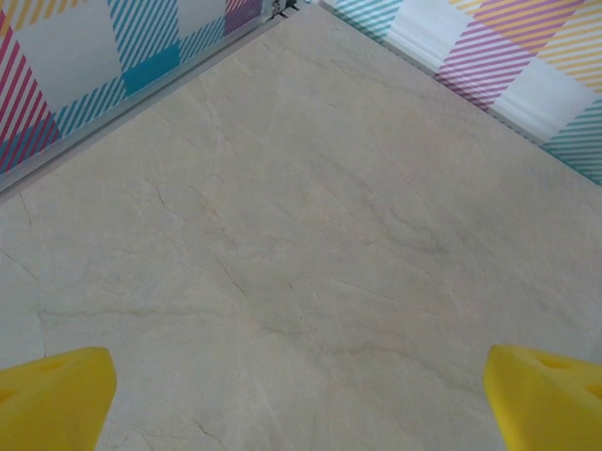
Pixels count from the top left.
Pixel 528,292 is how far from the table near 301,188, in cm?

~24.8 centimeters

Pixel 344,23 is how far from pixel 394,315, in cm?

~40.9 centimeters

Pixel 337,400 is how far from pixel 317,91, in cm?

~33.0 centimeters

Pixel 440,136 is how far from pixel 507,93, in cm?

~12.6 centimeters

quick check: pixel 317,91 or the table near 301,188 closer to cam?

The table near 301,188 is closer to the camera.

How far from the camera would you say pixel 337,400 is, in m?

Pixel 337,400 sits about 0.277 meters away.

